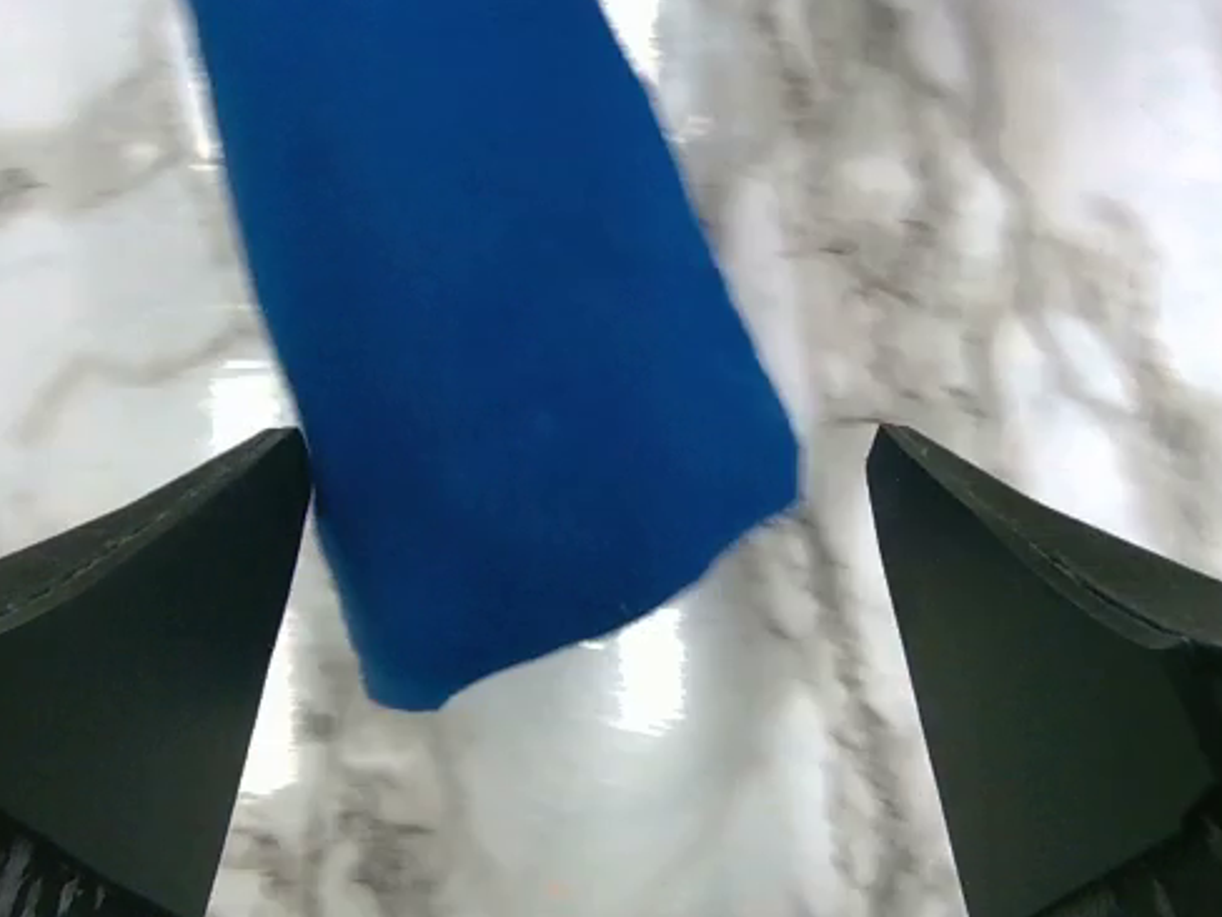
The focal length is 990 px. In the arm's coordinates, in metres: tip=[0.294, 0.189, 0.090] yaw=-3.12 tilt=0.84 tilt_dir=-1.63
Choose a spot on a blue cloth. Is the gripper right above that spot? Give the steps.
Blue cloth: at (532, 191)
Going straight down, the gripper lands at: (568, 396)
Gap right in the picture ≈ -0.007 m
Gap up in the picture ≈ 0.040 m
Picture right, in the arm's axes = (cos(yaw), sin(yaw)) = (cos(-3.12), sin(-3.12)) = (-1.000, -0.022)
Picture up, in the arm's axes = (-sin(yaw), cos(yaw)) = (0.022, -1.000)
Move = gap right × picture right + gap up × picture up = -0.007 × (-1.000, -0.022) + 0.040 × (0.022, -1.000) = (0.008, -0.040) m
New position = tip + move = (0.294, 0.189) + (0.008, -0.040) = (0.302, 0.149) m
Distance to move = √(0.008² + (-0.040)²) = 0.041 m
Lined up (within 0.02 m)? 0.041 ≥ 0.02, so no
